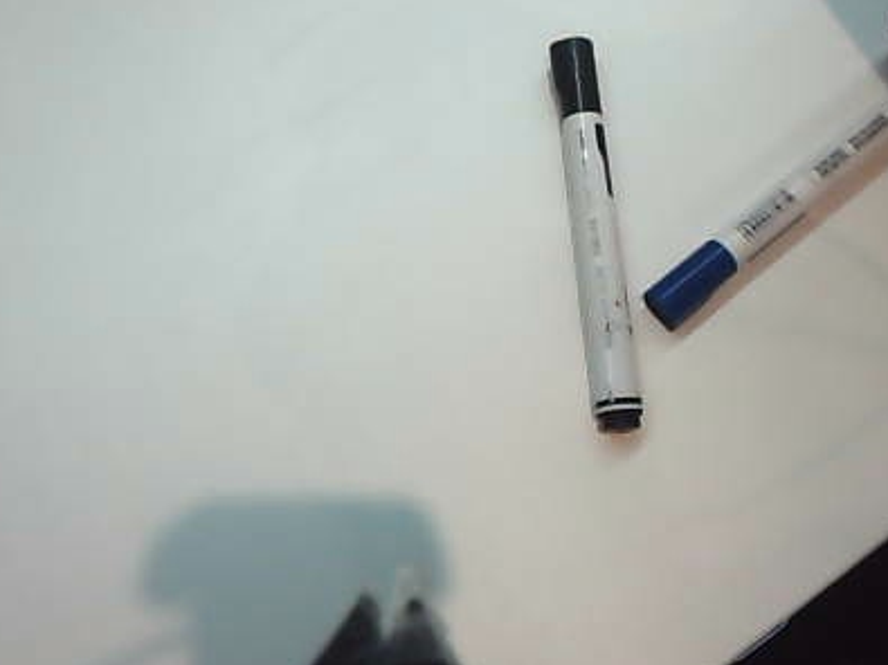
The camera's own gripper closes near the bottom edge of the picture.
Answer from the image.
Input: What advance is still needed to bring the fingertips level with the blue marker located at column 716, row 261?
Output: 9.3 in
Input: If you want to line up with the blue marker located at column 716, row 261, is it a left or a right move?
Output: right
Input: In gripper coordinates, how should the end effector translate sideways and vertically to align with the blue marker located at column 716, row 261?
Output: 3.4 in right, then 3.9 in down
